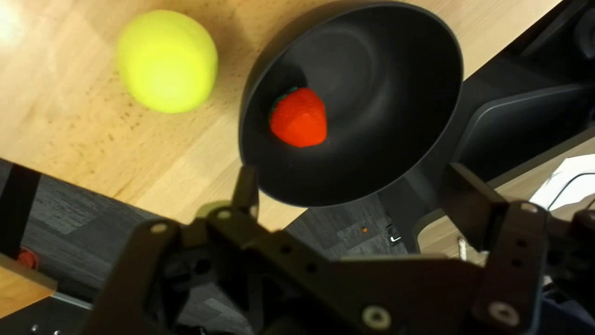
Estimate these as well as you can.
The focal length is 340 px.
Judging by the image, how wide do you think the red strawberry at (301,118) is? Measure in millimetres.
~44 millimetres
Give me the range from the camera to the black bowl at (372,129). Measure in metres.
~0.322 metres
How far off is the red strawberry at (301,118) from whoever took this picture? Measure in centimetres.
~25.4 centimetres
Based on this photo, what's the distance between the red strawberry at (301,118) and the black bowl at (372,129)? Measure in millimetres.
~96 millimetres
